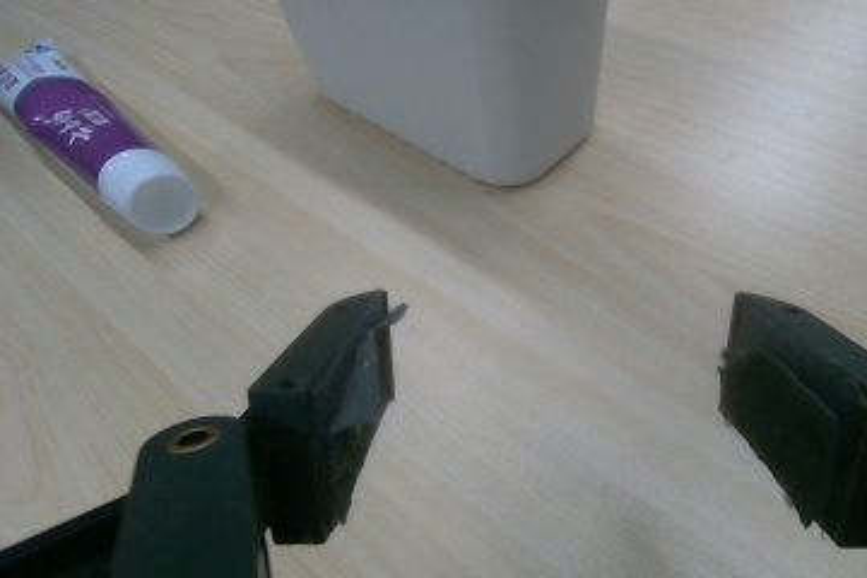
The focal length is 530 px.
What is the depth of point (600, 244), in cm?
20.4
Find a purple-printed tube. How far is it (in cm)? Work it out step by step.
Pixel: (75, 124)
Endpoints: (72, 168), (122, 116)
Size in the image = √((122 - 72)² + (168 - 116)²) = 72 px
Actual size ≈ 3.1 cm
Depth = focal length · actual size / size in the image = 530 · 3.1 / 72 = 22.8 cm
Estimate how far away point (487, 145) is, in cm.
20.3
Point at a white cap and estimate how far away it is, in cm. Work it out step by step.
Pixel: (143, 186)
Endpoints: (126, 215), (175, 166)
Size in the image = √((175 - 126)² + (215 - 166)²) = 69 px
Actual size ≈ 2.6 cm
Depth = focal length · actual size / size in the image = 530 · 2.6 / 69 = 20.0 cm
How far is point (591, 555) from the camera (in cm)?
14.2
